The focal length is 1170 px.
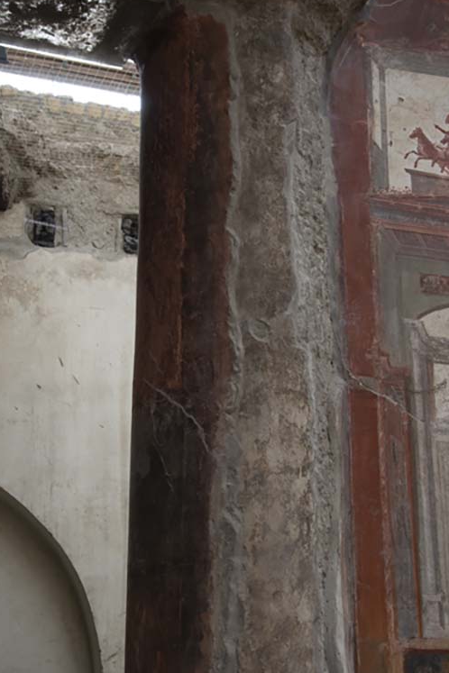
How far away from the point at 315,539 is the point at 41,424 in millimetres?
3765

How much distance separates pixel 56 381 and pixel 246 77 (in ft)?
11.9

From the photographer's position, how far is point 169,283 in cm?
272

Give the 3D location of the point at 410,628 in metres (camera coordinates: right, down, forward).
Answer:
(0.42, 0.66, 2.66)

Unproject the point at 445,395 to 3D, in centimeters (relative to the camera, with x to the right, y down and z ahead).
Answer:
(54, 15, 286)

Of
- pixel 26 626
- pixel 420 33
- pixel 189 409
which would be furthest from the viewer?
pixel 26 626

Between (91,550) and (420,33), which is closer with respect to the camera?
(420,33)

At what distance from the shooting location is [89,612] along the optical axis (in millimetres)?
5908

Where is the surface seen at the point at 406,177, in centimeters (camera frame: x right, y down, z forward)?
(47, -41, 302)

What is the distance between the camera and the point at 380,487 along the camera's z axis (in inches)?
108

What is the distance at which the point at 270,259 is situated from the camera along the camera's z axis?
2.70 metres

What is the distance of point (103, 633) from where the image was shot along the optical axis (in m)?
5.87

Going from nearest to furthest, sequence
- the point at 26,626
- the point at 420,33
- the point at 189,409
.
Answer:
the point at 189,409 → the point at 420,33 → the point at 26,626

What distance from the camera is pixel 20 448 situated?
6026 mm

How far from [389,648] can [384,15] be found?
1.65 metres

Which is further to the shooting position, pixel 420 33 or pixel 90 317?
pixel 90 317

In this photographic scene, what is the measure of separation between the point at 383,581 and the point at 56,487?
3.58 m

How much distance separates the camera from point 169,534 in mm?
2544

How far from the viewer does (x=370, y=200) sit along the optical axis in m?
2.97

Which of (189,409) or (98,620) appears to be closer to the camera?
(189,409)

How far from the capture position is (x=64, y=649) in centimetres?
591

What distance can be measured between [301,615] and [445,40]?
163 cm

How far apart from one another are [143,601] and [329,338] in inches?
29.4
